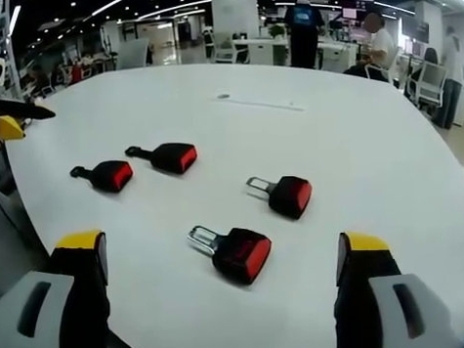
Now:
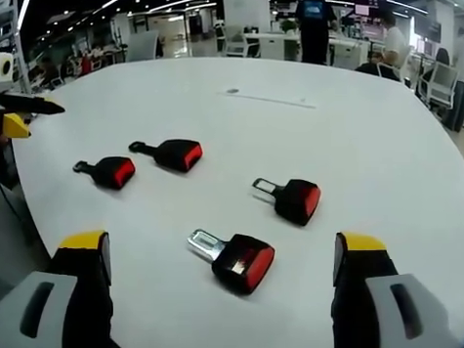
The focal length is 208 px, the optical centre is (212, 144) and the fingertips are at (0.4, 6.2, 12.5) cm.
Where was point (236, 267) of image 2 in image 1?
[235, 259]
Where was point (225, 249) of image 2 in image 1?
[223, 243]
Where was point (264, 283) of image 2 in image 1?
[263, 274]
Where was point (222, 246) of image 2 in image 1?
[220, 240]
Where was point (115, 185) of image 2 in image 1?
[114, 188]
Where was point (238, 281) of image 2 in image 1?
[238, 271]
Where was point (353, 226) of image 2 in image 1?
[350, 225]
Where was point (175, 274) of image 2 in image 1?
[176, 269]
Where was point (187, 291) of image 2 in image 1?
[188, 285]
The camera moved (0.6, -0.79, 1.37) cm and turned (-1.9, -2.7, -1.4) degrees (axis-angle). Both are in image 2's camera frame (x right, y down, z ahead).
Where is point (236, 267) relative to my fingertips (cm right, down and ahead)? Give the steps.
Same point in image 1: (235, 259)
Lens distortion: too large to triangulate
Estimated depth ≈ 16.1 cm
Right of the camera ≈ 2.1 cm
Down from the camera ≈ 11.0 cm
From the fingertips = (right, down, depth) − fingertips = (2.1, 11.0, 16.1) − (0.4, 6.2, 12.5) = (1.7, 4.8, 3.6) cm
Is that point where the fingertips would close? no
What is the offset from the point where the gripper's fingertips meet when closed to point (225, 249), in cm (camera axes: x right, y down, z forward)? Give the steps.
Same point in image 1: (223, 243)
Lens distortion: too large to triangulate
Estimated depth ≈ 18.3 cm
Right of the camera ≈ 1.2 cm
Down from the camera ≈ 10.2 cm
From the fingertips = (right, down, depth) − fingertips = (1.2, 10.2, 18.3) − (0.4, 6.2, 12.5) = (0.8, 4.0, 5.8) cm
Is that point where the fingertips would close? no
